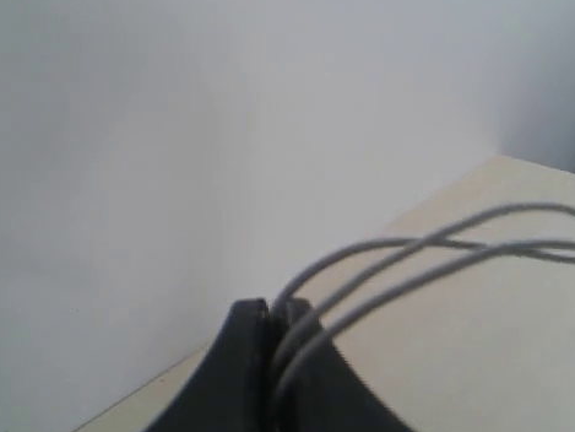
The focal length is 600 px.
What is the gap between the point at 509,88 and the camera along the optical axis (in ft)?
3.15

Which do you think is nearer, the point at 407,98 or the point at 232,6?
the point at 232,6

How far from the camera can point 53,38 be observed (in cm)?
45.4

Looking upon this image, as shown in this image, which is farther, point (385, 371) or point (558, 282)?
point (558, 282)

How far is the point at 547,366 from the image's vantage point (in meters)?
0.61

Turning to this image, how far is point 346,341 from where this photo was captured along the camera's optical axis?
0.67 metres

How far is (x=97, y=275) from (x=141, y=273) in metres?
0.05

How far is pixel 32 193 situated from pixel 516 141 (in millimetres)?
814

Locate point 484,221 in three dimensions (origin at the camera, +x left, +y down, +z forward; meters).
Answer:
(-0.268, 0.007, 0.838)

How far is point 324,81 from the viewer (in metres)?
0.67

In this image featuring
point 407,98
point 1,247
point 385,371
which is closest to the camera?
point 1,247

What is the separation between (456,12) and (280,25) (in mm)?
311

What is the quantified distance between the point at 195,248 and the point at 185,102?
156 millimetres

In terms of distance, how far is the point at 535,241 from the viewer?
0.77m

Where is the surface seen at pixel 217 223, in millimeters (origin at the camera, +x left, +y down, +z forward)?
(74, 8, 634)

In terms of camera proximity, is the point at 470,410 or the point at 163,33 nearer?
the point at 163,33

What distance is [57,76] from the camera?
46.5cm

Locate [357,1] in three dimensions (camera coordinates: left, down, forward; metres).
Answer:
(-0.078, -0.238, 0.664)

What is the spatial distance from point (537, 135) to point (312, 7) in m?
0.62

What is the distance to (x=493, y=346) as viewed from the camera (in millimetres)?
641

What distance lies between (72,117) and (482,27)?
1.983 feet

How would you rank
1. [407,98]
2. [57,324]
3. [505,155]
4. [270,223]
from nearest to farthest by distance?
[57,324], [270,223], [407,98], [505,155]

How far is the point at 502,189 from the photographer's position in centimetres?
91.1
